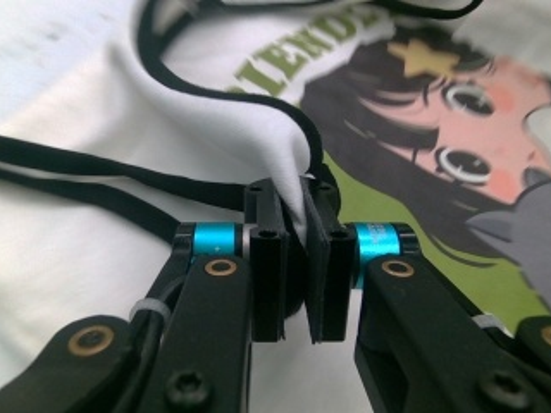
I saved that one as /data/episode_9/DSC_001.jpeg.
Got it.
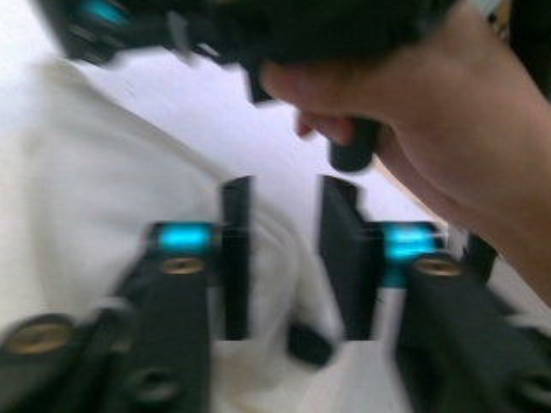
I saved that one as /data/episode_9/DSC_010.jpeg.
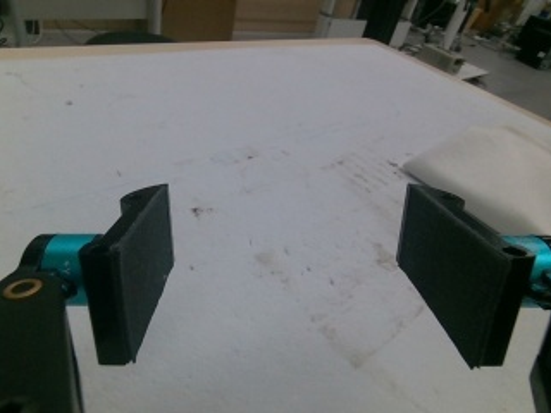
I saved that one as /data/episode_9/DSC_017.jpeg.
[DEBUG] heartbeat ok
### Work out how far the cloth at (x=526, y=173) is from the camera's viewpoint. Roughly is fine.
Approx. 304 millimeters.

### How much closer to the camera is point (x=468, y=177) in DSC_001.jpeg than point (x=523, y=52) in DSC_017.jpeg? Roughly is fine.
3726 millimeters.

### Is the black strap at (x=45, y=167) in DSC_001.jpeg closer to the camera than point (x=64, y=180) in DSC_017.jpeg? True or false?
True.

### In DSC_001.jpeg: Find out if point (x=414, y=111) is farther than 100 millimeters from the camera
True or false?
True.

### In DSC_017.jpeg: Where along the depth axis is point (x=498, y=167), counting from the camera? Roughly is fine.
Approx. 304 millimeters.

